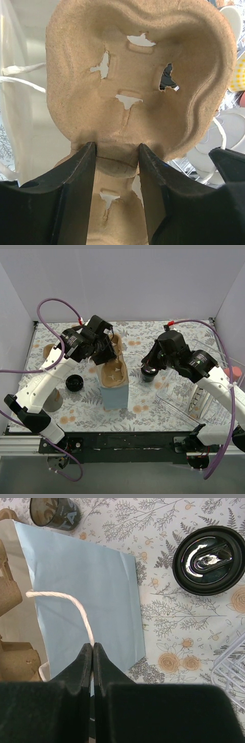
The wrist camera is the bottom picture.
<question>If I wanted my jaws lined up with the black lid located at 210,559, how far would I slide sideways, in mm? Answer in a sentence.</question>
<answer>Measured sideways from the fingers, the position of the black lid located at 210,559 is 148 millimetres to the right.</answer>
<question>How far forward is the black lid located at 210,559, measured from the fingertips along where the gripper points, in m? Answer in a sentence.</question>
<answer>The forward offset of the black lid located at 210,559 from the gripper's fingertips along the tool axis is 0.144 metres.</answer>
